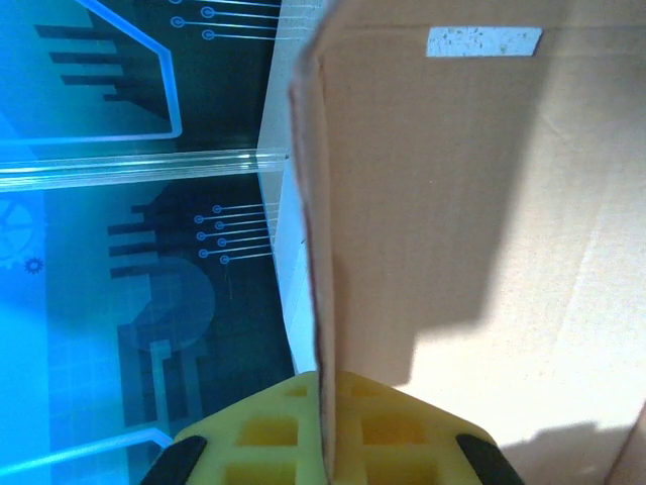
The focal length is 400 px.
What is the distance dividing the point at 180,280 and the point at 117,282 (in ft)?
0.36

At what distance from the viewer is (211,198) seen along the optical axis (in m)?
0.83

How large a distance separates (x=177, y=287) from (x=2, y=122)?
385mm

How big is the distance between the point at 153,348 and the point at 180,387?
0.09m

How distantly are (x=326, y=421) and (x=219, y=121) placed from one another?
0.75 metres

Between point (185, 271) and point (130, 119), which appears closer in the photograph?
point (130, 119)

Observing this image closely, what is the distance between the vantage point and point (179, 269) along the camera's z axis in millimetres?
767

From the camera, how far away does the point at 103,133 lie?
0.70m

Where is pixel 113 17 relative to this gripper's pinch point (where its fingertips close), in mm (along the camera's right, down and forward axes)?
(-269, -325, 404)

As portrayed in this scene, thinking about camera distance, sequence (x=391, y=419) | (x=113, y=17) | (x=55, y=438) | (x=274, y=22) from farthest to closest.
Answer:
1. (x=55, y=438)
2. (x=274, y=22)
3. (x=113, y=17)
4. (x=391, y=419)

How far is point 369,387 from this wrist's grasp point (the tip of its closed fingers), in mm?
16

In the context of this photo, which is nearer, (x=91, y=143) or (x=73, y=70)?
(x=73, y=70)

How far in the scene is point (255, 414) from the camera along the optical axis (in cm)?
7.1

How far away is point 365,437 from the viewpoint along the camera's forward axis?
70 millimetres

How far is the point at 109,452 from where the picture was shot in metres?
0.65

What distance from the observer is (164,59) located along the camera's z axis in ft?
1.88

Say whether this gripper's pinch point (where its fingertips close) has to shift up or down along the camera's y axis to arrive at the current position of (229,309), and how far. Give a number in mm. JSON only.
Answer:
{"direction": "down", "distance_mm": 88}

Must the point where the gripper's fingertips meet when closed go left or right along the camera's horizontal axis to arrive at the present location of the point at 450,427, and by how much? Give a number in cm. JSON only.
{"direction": "right", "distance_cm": 1.9}

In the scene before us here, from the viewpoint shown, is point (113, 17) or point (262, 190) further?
point (262, 190)

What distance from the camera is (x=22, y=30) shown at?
0.49 meters

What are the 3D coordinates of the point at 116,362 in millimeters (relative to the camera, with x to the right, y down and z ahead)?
(-367, 204, 692)

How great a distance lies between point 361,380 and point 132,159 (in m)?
0.83

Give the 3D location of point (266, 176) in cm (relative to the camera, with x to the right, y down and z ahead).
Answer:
(-10.6, -12.9, 73.0)

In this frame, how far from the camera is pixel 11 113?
2.018 feet

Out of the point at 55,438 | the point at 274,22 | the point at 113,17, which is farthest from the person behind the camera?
the point at 55,438

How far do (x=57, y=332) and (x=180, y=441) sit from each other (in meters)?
0.77

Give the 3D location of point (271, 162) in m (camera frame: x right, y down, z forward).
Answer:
(-0.090, -0.143, 0.669)
